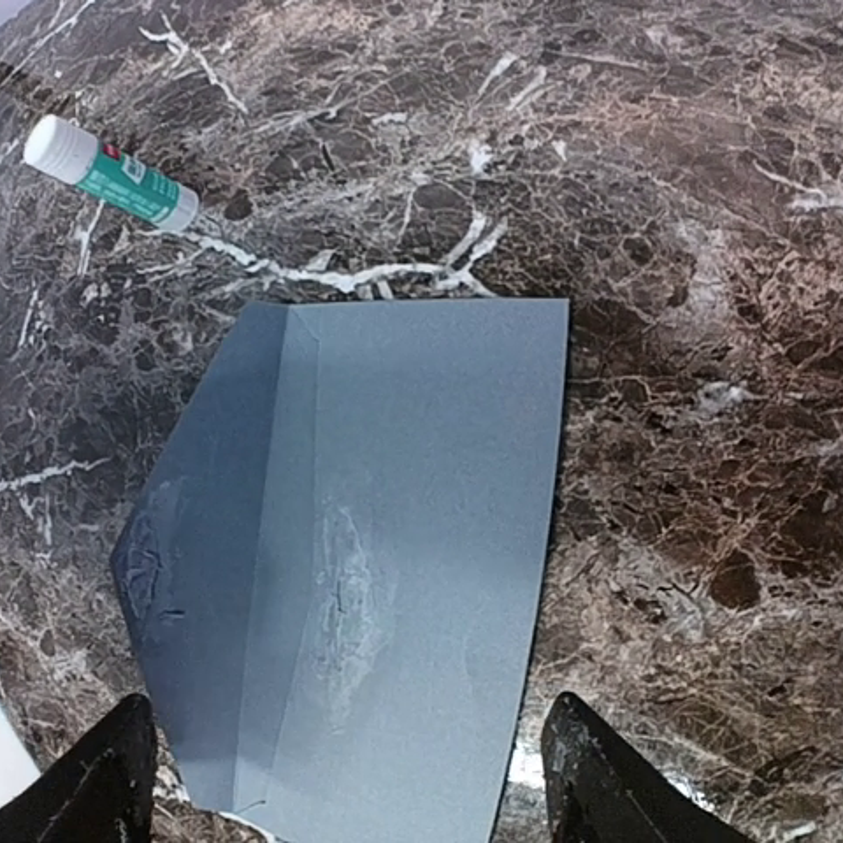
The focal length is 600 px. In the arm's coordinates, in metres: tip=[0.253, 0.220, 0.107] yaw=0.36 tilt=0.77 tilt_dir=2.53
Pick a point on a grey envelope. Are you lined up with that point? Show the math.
Grey envelope: pixel (331, 554)
Where the gripper would land if it went straight down: (501, 633)
Offset right in the picture ≈ -0.063 m
Offset up in the picture ≈ 0.025 m
Picture right, in the arm's axes = (cos(yaw), sin(yaw)) = (cos(0.36), sin(0.36)) = (0.936, 0.352)
Picture up, in the arm's axes = (-sin(yaw), cos(yaw)) = (-0.352, 0.936)
Move = offset right × picture right + offset up × picture up = -0.063 × (0.936, 0.352) + 0.025 × (-0.352, 0.936) = (-0.068, 0.001) m
Goal = tip + move = (0.253, 0.220) + (-0.068, 0.001) = (0.185, 0.221) m
Length of the move = √((-0.068)² + 0.001²) = 0.068 m
Lined up (within 0.02 m)? 0.068 ≥ 0.02, so no
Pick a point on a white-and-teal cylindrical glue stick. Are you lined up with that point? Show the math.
White-and-teal cylindrical glue stick: pixel (60, 150)
Where the gripper would land if it went straight down: (501, 633)
Offset right in the picture ≈ -0.142 m
Offset up in the picture ≈ 0.179 m
Picture right, in the arm's axes = (cos(yaw), sin(yaw)) = (cos(0.36), sin(0.36)) = (0.936, 0.352)
Picture up, in the arm's axes = (-sin(yaw), cos(yaw)) = (-0.352, 0.936)
Move = offset right × picture right + offset up × picture up = -0.142 × (0.936, 0.352) + 0.179 × (-0.352, 0.936) = (-0.196, 0.118) m
Goal = tip + move = (0.253, 0.220) + (-0.196, 0.118) = (0.057, 0.338) m
Length of the move = √((-0.196)² + 0.118²) = 0.229 m
Lined up (within 0.02 m)? 0.229 ≥ 0.02, so no
